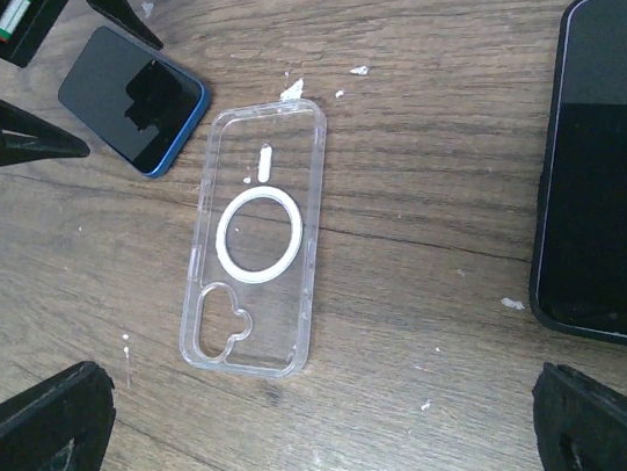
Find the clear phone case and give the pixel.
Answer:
[254,254]

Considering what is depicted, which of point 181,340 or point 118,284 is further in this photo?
point 118,284

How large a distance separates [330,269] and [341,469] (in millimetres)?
96

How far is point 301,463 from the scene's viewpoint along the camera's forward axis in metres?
0.224

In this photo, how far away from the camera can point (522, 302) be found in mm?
197

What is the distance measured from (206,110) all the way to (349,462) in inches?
8.83

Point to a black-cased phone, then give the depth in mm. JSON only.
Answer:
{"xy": [619, 159], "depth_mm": 181}

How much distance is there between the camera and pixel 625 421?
0.223ft

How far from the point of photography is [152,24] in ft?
1.107

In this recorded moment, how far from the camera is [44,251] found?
337 mm

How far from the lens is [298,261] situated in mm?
247

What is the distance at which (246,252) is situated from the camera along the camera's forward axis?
0.262 metres

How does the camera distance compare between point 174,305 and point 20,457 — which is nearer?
point 20,457

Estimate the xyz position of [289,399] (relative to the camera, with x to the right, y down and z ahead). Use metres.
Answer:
(-0.013, 0.084, 0.233)

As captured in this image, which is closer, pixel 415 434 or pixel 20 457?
pixel 20 457

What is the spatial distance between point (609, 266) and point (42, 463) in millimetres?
191

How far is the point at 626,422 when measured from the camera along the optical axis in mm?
68

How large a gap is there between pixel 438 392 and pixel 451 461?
0.029 meters

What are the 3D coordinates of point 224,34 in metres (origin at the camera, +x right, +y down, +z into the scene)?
(-0.061, -0.137, 0.304)
